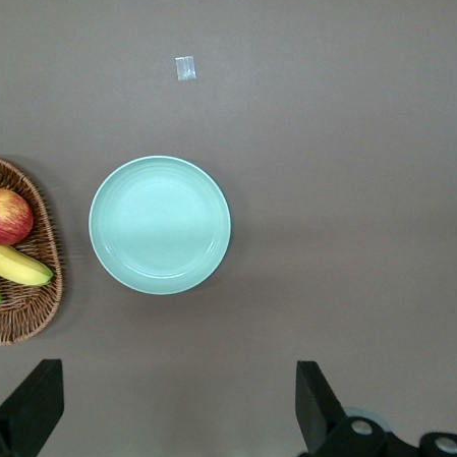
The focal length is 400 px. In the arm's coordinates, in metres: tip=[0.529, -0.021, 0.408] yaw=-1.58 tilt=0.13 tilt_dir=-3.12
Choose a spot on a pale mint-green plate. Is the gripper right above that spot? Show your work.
Pale mint-green plate: at (160, 225)
Going straight down, the gripper lands at: (197, 202)
Offset right in the picture ≈ -0.055 m
Offset up in the picture ≈ -0.033 m
Picture right, in the arm's axes = (cos(yaw), sin(yaw)) = (cos(-1.58), sin(-1.58)) = (-0.009, -1.000)
Picture up, in the arm's axes = (-sin(yaw), cos(yaw)) = (1.000, -0.009)
Move = offset right × picture right + offset up × picture up = -0.055 × (-0.009, -1.000) + (-0.033) × (1.000, -0.009) = (-0.033, 0.055) m
Target = tip + move = (0.529, -0.021) + (-0.033, 0.055) = (0.496, 0.034) m
Distance to move = √((-0.033)² + 0.055²) = 0.064 m
Lined up (within 0.02 m)? 0.064 ≥ 0.02, so no
